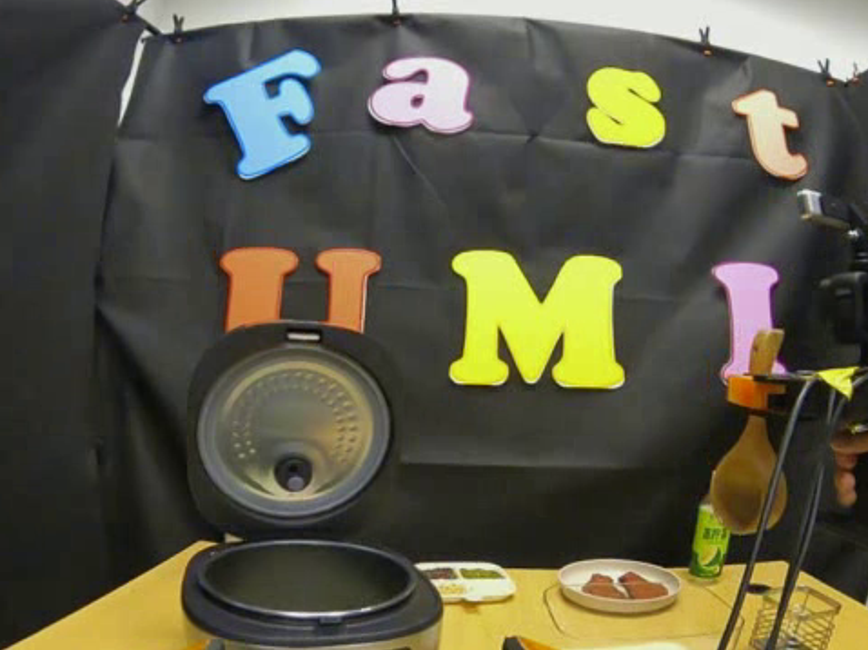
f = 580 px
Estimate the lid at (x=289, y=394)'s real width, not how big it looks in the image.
About 19.2 centimeters
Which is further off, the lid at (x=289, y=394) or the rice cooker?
The lid
